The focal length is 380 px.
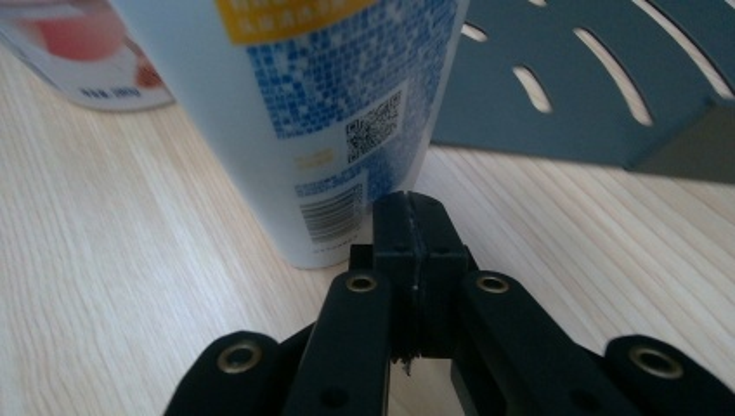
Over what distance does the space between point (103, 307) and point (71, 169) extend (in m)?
0.06

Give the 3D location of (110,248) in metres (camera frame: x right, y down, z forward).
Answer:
(-0.089, 0.014, 0.130)

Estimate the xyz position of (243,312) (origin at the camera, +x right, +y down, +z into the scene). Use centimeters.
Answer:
(-4.0, 3.4, 12.2)

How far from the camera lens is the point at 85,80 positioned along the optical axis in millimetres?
135

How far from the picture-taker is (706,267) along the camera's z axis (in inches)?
5.10

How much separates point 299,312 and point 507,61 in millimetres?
136

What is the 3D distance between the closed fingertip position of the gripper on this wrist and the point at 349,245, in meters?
0.02

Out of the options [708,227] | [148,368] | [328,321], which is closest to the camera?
[328,321]

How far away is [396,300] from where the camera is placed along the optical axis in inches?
3.10

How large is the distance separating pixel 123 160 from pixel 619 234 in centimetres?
18.7

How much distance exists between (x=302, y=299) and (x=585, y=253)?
0.324 ft

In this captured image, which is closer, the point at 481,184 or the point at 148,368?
the point at 148,368

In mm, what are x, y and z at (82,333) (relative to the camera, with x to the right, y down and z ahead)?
(-90, 40, 119)

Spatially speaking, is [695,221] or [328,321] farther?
[695,221]

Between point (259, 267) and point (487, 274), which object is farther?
point (259, 267)

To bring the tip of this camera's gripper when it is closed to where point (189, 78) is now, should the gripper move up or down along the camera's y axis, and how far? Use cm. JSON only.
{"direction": "up", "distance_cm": 2.3}

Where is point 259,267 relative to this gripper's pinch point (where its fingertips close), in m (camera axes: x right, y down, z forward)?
(-0.045, 0.014, 0.016)

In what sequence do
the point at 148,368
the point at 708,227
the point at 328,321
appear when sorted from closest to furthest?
the point at 328,321 → the point at 148,368 → the point at 708,227

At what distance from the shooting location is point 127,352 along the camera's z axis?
0.12m

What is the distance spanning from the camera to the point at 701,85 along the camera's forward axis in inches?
6.30

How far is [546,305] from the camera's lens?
124 millimetres

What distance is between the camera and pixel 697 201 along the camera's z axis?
14.0cm

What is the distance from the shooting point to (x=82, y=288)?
4.89 inches

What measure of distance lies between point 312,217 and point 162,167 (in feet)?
0.28

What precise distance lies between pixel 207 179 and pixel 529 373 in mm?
127

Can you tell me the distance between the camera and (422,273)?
0.08m

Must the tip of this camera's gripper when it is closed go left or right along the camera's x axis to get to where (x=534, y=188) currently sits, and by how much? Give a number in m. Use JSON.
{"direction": "right", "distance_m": 0.054}
